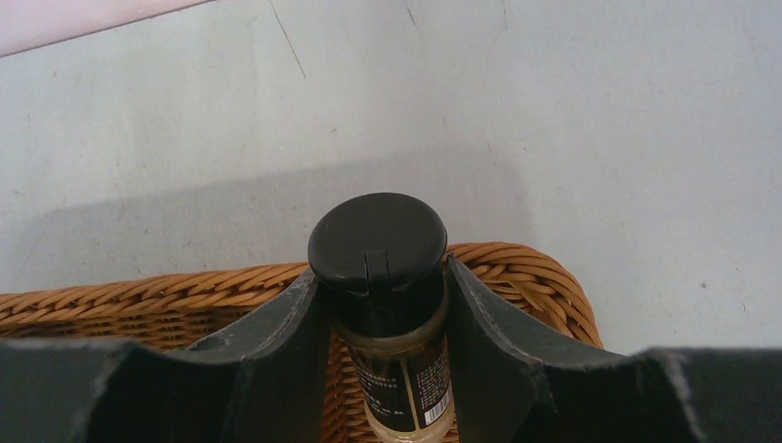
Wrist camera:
side offset from the jaws to the wicker tray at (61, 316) = 174 mm to the left
the black-capped bottle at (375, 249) lateral offset relative to the gripper = 4 mm to the left
the wicker tray distance along gripper axis = 11 mm
